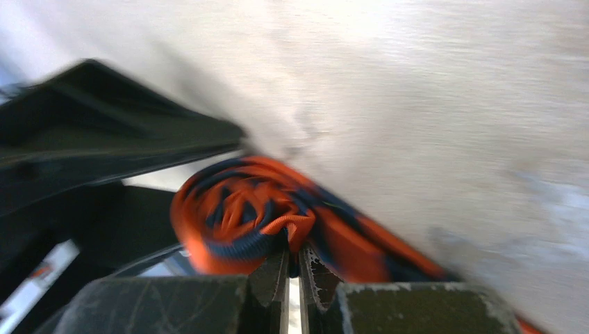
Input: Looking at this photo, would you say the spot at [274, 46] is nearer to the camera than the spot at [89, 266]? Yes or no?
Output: Yes
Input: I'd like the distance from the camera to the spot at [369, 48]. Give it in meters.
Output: 0.088m
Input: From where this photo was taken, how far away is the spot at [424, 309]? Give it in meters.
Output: 0.032m
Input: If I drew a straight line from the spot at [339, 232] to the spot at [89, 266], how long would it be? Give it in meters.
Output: 0.129m
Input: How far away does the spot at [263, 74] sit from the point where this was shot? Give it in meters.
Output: 0.121m
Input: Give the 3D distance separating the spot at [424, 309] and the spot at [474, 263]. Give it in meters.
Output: 0.089m
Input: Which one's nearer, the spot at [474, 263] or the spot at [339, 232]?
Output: The spot at [474, 263]
